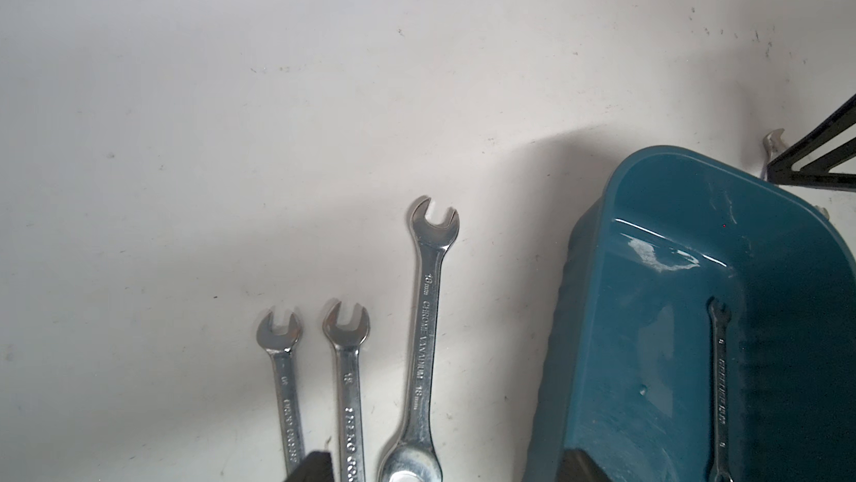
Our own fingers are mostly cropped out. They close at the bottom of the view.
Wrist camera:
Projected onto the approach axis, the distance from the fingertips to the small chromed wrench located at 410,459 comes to 0.066 m.
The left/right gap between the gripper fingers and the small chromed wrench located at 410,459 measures 0.022 m left.
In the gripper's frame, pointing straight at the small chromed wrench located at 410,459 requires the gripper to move down.
